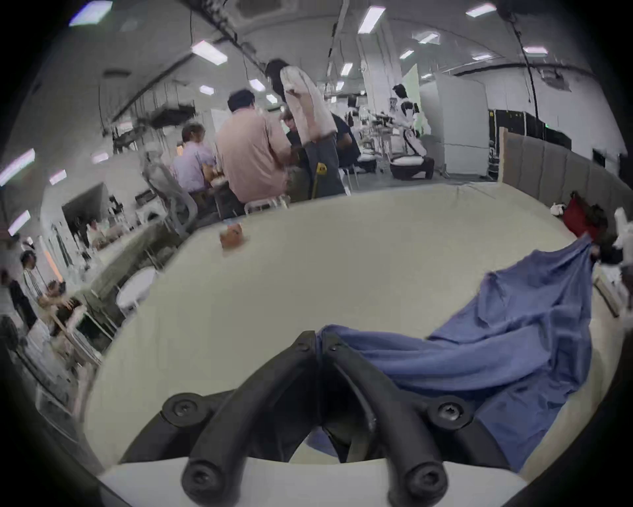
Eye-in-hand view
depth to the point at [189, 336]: 347 mm
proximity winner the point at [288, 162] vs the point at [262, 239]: The point at [262, 239]
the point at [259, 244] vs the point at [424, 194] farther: The point at [424, 194]
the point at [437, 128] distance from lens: 2230 mm
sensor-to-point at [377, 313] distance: 322 mm
